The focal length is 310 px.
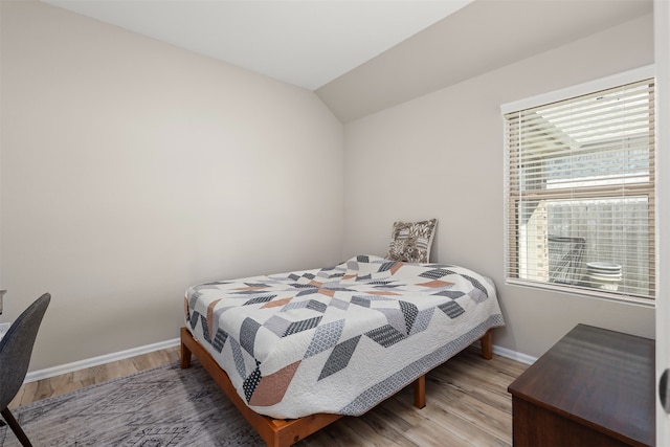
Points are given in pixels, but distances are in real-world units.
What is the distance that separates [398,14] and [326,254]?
2651 millimetres

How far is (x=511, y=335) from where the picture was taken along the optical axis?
8.38ft

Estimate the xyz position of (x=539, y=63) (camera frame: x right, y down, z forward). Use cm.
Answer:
(158, -124, 239)

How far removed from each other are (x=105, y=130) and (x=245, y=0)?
1.51 meters

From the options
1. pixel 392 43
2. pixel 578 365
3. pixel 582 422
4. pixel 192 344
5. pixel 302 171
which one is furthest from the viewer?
pixel 302 171

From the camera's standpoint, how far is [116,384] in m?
2.16

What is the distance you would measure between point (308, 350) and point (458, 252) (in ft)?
6.49

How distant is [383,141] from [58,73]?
295 centimetres

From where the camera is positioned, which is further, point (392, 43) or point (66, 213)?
point (392, 43)

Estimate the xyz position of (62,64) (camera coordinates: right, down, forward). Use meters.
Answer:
(-2.06, -1.20, 2.34)

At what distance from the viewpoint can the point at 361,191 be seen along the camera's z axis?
3900mm

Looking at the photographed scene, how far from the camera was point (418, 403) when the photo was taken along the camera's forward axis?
188cm

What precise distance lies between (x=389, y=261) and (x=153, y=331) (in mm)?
2234

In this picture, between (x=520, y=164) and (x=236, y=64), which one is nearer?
(x=520, y=164)

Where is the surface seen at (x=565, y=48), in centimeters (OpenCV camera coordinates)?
(168, -128, 226)

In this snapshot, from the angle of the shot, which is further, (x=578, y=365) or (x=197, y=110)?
(x=197, y=110)

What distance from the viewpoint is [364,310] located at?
1751 mm

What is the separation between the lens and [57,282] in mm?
2318

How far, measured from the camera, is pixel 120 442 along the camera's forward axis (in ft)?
5.29

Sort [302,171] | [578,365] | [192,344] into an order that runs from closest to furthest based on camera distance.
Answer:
[578,365] → [192,344] → [302,171]

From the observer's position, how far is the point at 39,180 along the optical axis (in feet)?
7.41

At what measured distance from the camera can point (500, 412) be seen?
1822mm

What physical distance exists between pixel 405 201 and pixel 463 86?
3.99 feet
